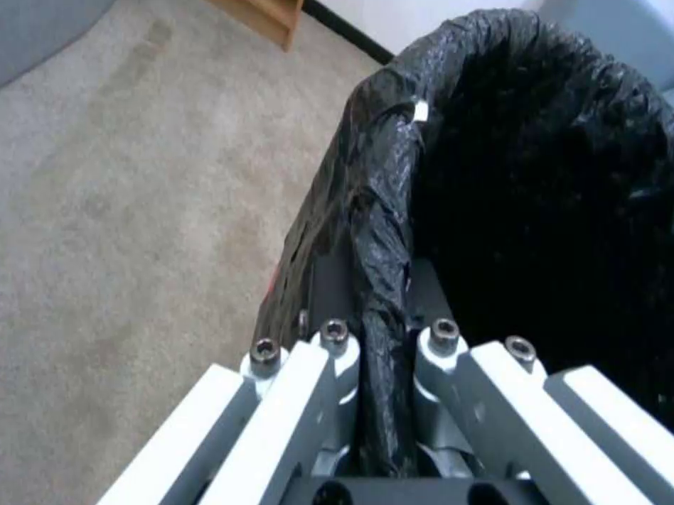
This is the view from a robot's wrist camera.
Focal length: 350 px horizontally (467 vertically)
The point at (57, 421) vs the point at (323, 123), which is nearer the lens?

The point at (57, 421), I think.

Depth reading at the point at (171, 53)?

Roughly 30.9 in.

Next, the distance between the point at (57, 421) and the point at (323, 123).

Roughly 29.9 in in a straight line.

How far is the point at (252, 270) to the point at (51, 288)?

That's roughly 10.7 in.

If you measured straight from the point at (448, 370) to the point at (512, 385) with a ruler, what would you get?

Around 0.6 in.

